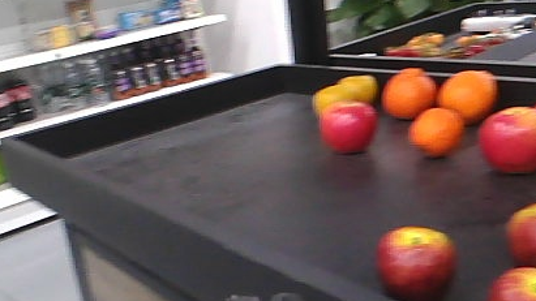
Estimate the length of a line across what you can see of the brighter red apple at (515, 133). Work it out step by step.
Physical size ≈ 9.2 cm
Opposite edges: (515, 107), (515, 172)
Apparent size = 172 - 107 = 65 px
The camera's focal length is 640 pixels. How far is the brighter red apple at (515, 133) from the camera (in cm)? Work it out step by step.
Distance = focal length * physical size / apparent size = 640 * 9.2 / 65 = 90.6 cm
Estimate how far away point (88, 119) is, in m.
1.345
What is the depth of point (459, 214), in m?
0.823
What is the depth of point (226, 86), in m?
1.558
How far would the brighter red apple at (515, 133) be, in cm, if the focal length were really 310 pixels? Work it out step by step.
Distance = focal length * physical size / apparent size = 310 * 9.2 / 65 = 43.9 cm
